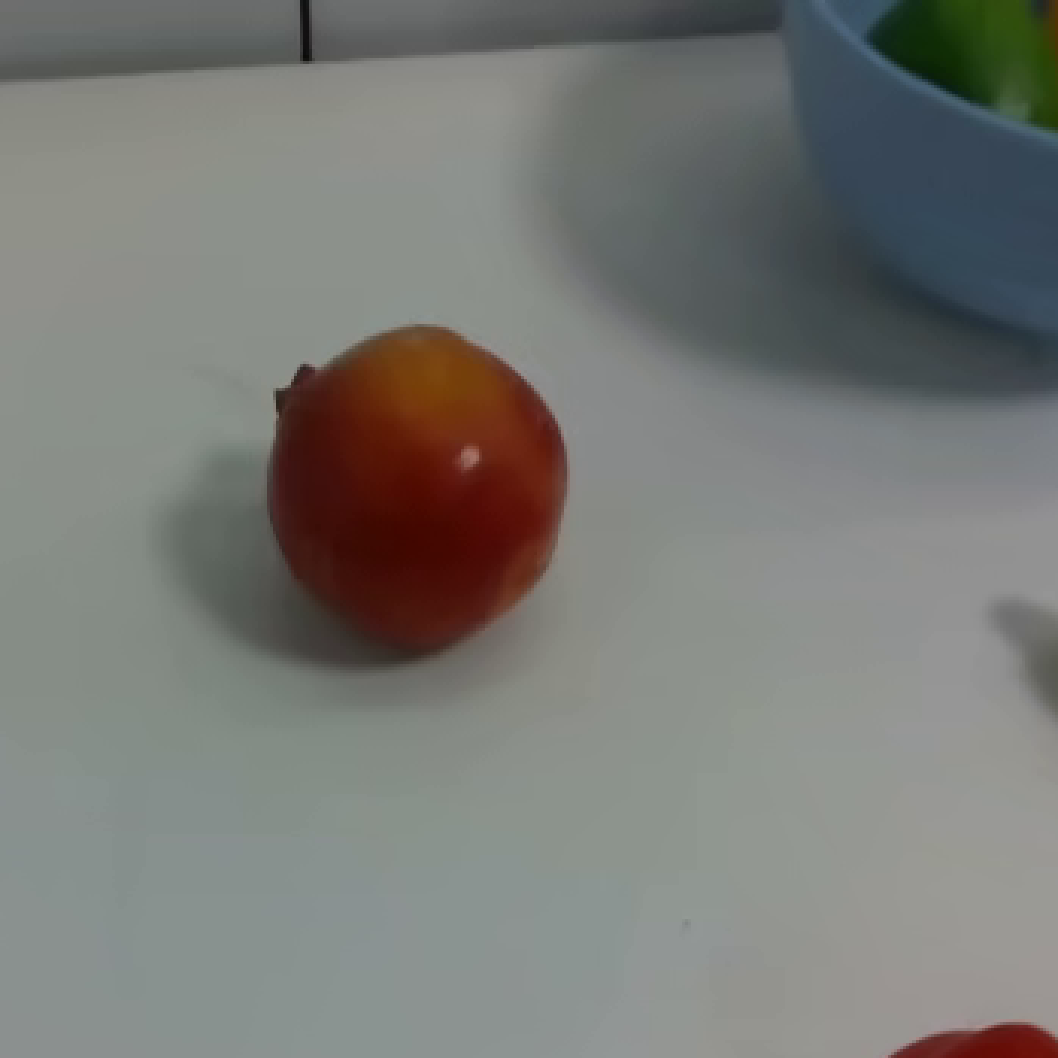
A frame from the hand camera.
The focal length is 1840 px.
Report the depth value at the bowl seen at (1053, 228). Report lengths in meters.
Depth: 0.458 m.
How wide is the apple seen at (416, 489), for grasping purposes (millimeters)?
It's about 73 mm across.
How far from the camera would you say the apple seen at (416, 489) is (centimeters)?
42.5 cm or so.
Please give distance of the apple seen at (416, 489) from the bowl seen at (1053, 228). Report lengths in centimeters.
They're about 17.5 cm apart.
